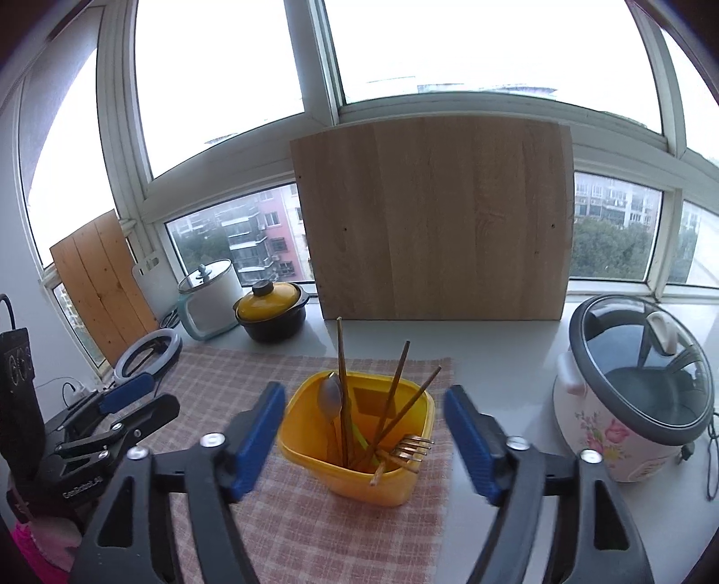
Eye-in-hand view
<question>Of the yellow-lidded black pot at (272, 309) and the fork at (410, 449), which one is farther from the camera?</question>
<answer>The yellow-lidded black pot</answer>
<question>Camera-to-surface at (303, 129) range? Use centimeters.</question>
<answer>46.6 cm</answer>
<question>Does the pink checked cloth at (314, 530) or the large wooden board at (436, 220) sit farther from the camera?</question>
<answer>The large wooden board</answer>
